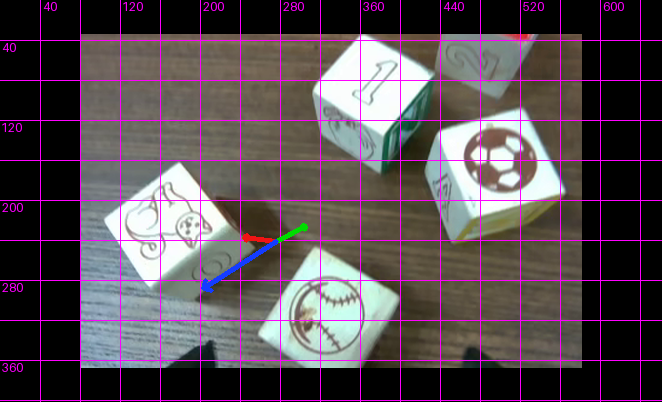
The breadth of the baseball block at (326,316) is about 2.9 centimetres.
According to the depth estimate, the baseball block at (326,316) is 10.9 centimetres from the camera.
